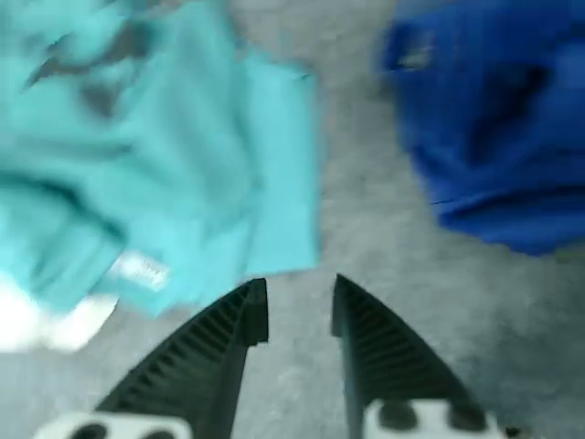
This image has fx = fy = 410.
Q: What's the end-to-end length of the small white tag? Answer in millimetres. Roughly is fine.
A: 33 mm
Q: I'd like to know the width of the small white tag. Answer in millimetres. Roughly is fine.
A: 16 mm
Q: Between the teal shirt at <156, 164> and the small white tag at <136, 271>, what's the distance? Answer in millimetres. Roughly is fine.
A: 77 mm
